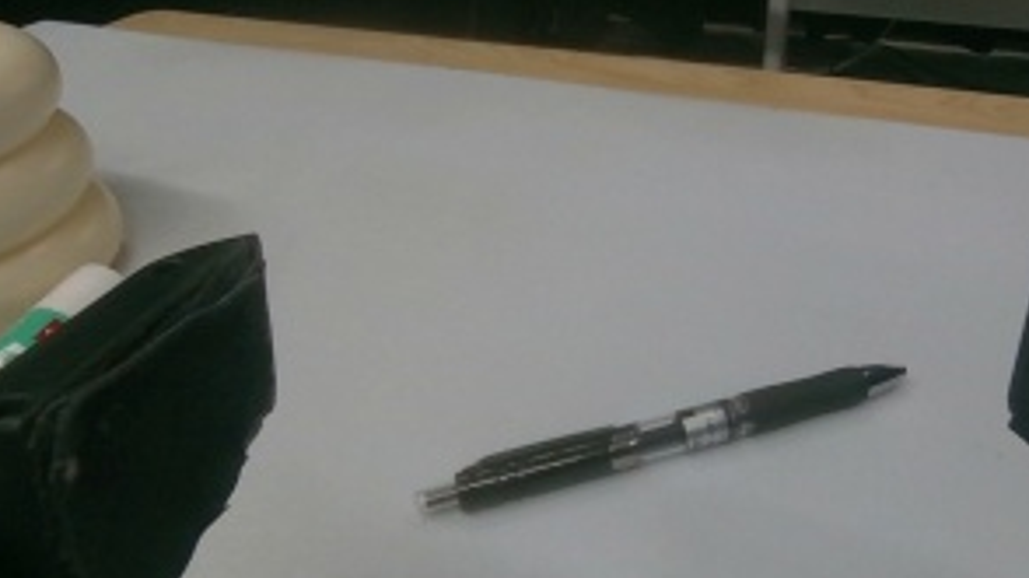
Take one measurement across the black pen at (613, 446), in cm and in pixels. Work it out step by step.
Actual size ≈ 14.8 cm
Edge pixels: (418, 500), (905, 368)
Apparent size = sqrt((905 - 418)^2 + (500 - 368)^2) = 505 px
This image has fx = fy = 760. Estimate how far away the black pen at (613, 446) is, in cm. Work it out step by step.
Depth = focal length * actual size / apparent size = 760 * 14.8 / 505 = 22.3 cm
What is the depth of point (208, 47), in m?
0.546
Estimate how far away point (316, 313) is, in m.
0.284
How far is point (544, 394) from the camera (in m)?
0.243
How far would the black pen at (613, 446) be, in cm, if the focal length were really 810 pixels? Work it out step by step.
Depth = focal length * actual size / apparent size = 810 * 14.8 / 505 = 23.7 cm
